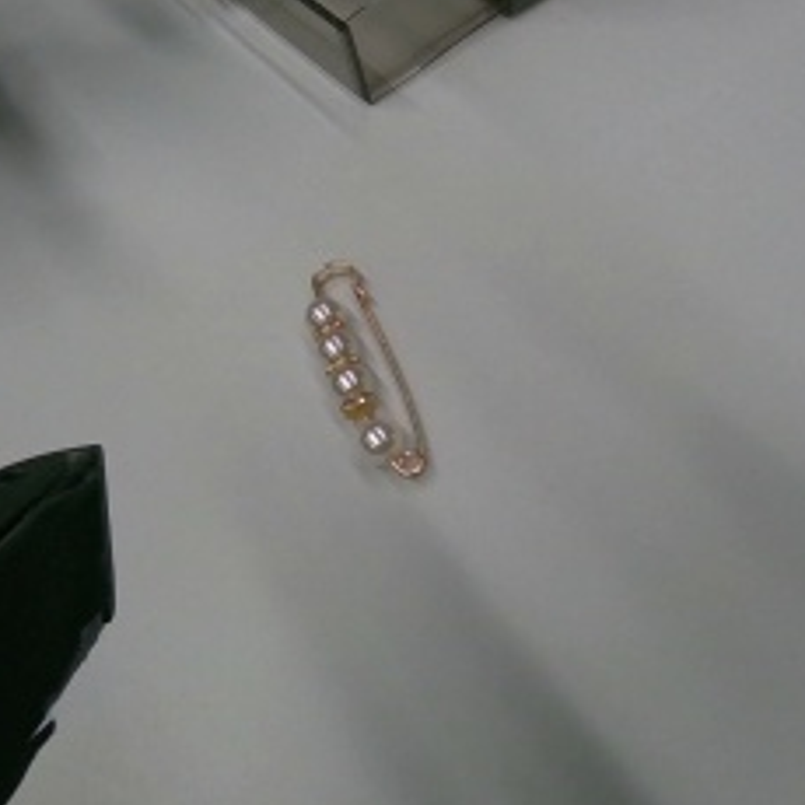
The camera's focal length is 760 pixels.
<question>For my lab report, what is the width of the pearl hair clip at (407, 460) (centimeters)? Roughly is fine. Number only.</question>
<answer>2</answer>
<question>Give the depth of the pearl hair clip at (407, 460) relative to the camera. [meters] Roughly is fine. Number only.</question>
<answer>0.20</answer>
